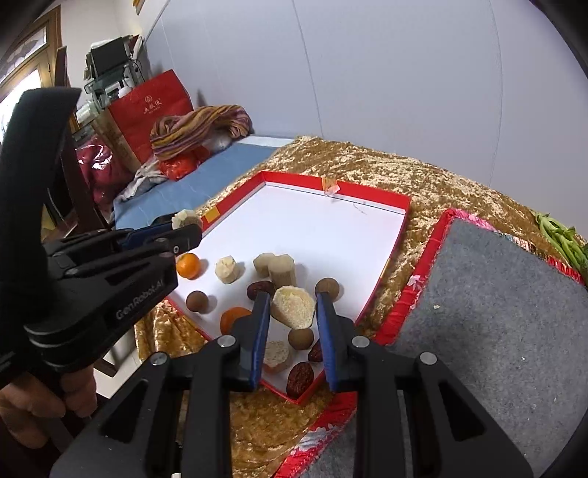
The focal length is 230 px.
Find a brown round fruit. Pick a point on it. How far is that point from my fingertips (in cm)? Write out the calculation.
Where the fingertips would meet: pixel (293, 305), depth ≈ 12.9 cm
Brown round fruit: pixel (301, 339), depth ≈ 17.3 cm
Ahead = object depth − fingertip depth = 17.3 − 12.9 = 4.4 cm
Right of the fingertips ≈ 0.7 cm
Down from the fingertips ≈ 4.2 cm
Distance = √(ahead² + right² + down²) = √(4.4² + 0.7² + 4.2²) = 6.1 cm
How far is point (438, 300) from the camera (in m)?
0.175
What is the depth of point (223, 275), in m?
0.243
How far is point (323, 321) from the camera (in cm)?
9.6
